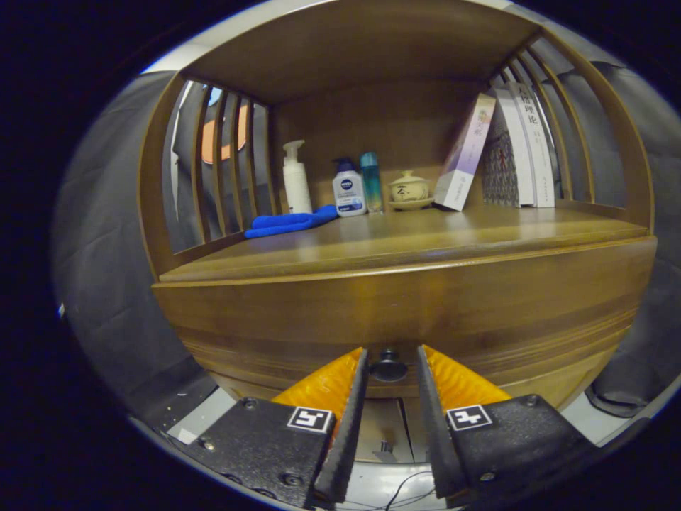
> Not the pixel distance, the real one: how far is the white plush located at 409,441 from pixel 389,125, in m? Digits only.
Not in the image.
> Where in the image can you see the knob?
388,367
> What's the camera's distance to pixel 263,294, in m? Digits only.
0.147
